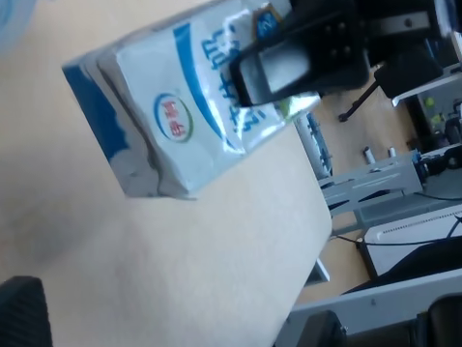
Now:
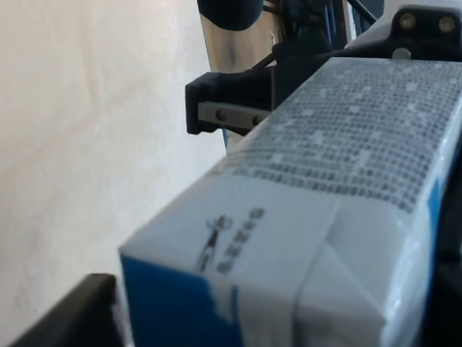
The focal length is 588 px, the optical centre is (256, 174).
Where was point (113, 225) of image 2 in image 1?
[198, 217]
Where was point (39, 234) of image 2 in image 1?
[131, 220]
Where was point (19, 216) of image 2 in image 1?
[113, 206]
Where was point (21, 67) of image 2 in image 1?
hidden
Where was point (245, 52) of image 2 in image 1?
hidden
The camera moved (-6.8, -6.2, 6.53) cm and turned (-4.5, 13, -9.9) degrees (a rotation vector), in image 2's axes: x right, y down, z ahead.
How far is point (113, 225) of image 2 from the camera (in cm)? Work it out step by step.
Match in image 1: (198, 217)
Lens distortion: small
With the camera's turn undone = (198, 217) rotated by (4.5, -13, 9.9) degrees = (56, 149)
Shift in y = 149 - 225 = -76 px
Pixels from centre = 149 - 174 = -25 px
Depth = (focal length · move down - pixels from centre · move ahead) / shift = (588 · (-6.2) - (-25) · 6.53) / (-76) = (-3645.6 - (-163.25)) / (-76) = -3482.35 / (-76) = 45.8 cm
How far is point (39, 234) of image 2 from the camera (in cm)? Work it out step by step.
Match in image 1: (131, 220)
Lens distortion: small
With the camera's turn undone = (131, 220) rotated by (4.5, -13, 9.9) degrees = (-20, 140)
Shift in y = 140 - 234 = -94 px
Pixels from centre = 140 - 174 = -34 px
Depth = (focal length · move down - pixels from centre · move ahead) / shift = (588 · (-6.2) - (-34) · 6.53) / (-94) = (-3645.6 - (-222.02)) / (-94) = -3423.58 / (-94) = 36.4 cm
